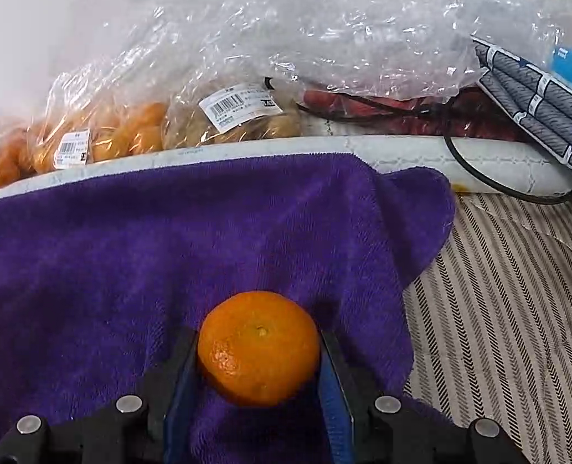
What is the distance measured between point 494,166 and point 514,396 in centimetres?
13.4

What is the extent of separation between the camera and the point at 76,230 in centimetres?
20.4

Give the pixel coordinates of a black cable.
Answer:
(500, 186)

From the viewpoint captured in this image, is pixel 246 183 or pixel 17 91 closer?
pixel 246 183

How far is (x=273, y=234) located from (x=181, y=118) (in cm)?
13.6

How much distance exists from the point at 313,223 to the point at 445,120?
127 millimetres

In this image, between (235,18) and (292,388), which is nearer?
(292,388)

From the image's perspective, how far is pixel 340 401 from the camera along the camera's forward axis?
80mm

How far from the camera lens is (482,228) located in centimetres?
18.3

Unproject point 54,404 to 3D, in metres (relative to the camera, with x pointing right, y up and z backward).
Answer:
(-0.111, -0.083, -0.121)

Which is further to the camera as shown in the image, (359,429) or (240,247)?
(240,247)

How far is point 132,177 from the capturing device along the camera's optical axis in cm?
19.2

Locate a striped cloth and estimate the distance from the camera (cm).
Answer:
(528, 319), 13.7 cm

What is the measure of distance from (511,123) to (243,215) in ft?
0.645

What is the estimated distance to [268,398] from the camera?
0.096 m

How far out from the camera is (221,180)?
0.187 m

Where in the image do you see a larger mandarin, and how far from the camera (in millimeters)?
(258,348), 99 millimeters

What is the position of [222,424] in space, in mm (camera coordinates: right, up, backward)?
(-23, -72, -112)

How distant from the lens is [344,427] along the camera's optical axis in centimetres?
7.2

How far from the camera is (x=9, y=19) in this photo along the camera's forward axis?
9.30 inches
